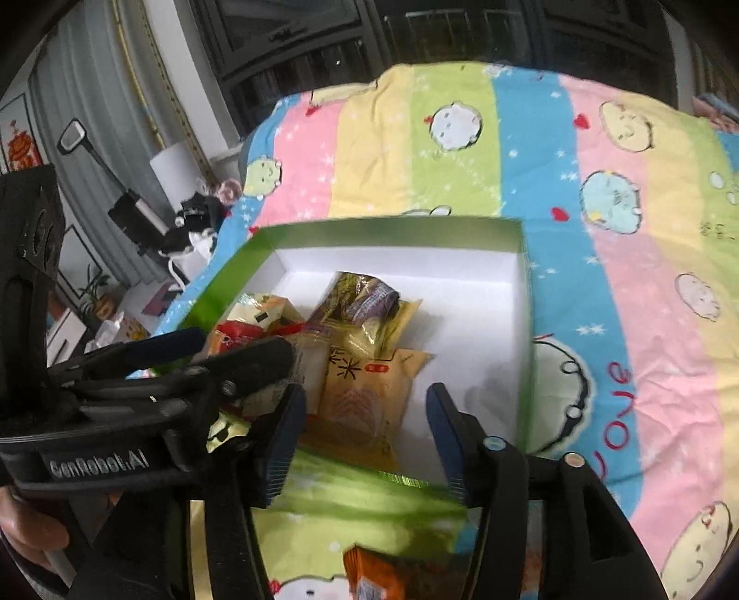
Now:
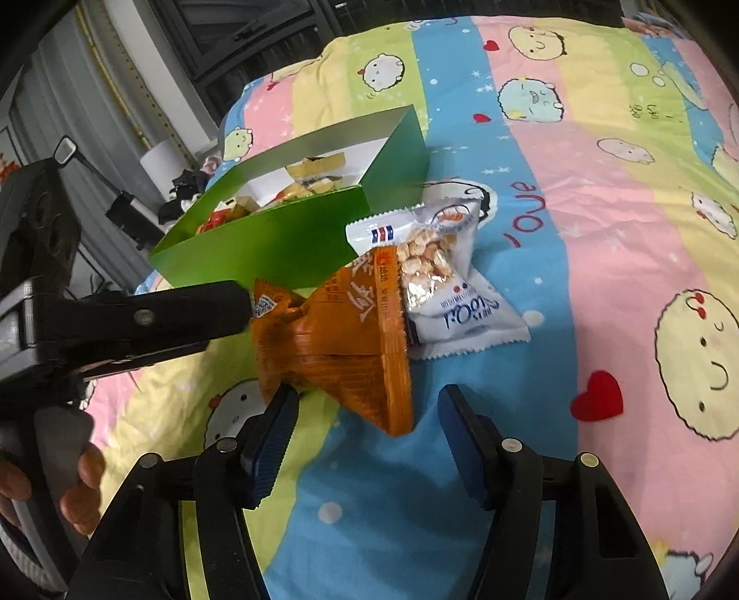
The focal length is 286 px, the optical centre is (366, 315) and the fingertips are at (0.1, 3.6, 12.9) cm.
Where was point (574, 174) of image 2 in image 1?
[662, 351]
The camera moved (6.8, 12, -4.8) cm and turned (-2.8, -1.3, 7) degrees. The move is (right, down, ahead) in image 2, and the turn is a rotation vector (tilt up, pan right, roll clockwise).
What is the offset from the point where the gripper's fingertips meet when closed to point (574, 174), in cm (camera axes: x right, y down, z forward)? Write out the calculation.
Same point in image 1: (662, 351)
Lens distortion: too large to triangulate
Estimated depth ≈ 18.4 cm
Right of the camera ≈ 18.9 cm
Down from the camera ≈ -12.9 cm
Offset = (right, down, depth) − fingertips = (18.9, -12.9, 18.4) − (0.1, 3.6, 12.9) = (18.8, -16.5, 5.5) cm
If I closed now, would that point be between the fingertips? no
